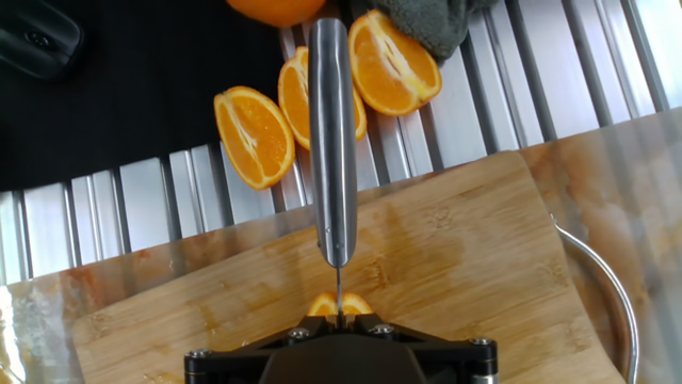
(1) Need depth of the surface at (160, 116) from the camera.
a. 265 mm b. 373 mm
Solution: b
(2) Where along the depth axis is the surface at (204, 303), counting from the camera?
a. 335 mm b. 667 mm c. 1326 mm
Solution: a
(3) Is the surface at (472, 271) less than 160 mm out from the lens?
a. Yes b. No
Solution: b
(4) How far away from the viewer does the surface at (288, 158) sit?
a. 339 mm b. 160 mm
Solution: a
